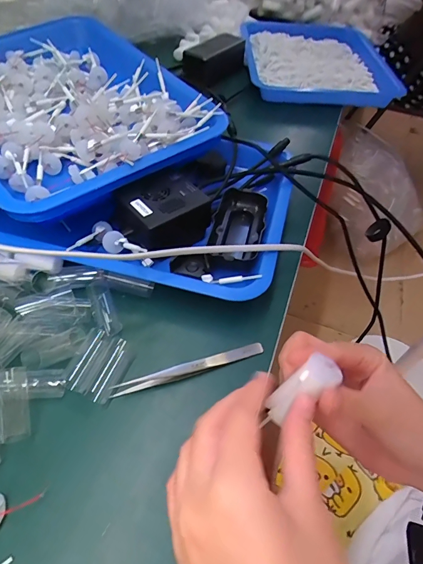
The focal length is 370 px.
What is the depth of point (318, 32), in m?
0.663
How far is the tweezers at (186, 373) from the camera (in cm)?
30.8
